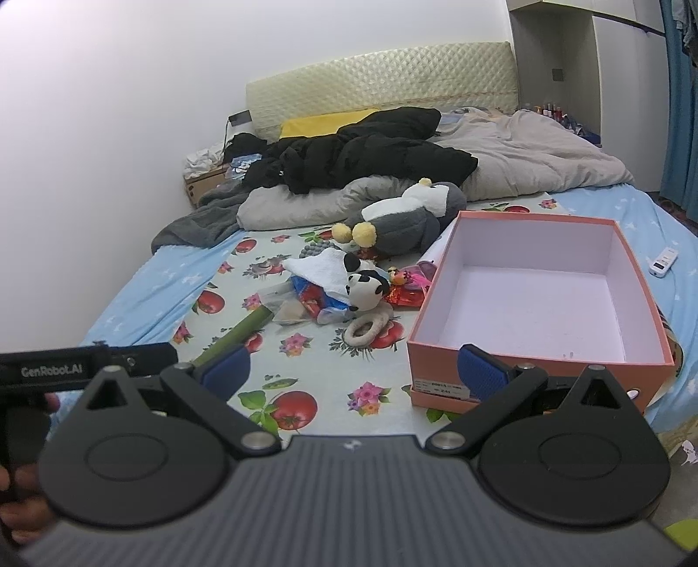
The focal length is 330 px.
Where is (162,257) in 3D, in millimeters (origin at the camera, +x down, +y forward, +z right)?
(-47, 998, -675)

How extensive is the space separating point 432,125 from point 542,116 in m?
0.599

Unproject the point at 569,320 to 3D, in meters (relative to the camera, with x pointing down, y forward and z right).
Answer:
(0.080, 0.438, 0.349)

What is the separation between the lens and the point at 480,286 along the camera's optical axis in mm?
564

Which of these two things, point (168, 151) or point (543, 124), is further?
point (168, 151)

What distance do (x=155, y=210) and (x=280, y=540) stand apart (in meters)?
2.056

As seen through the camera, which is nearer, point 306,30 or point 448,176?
point 448,176

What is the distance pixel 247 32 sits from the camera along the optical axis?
1726 mm

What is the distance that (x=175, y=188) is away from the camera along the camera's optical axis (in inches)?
71.37

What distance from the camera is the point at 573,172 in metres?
0.790

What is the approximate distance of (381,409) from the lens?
0.402m

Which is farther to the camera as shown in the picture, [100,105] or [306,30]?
[306,30]

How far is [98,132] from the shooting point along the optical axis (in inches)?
47.69

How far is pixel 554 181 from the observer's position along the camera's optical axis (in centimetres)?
80.1

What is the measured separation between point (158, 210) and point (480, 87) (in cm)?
217.3

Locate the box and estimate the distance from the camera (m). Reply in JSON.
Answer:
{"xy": [532, 305], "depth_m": 0.489}

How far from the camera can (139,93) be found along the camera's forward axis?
56.06 inches

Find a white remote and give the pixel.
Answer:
(663, 261)

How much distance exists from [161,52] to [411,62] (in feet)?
5.458
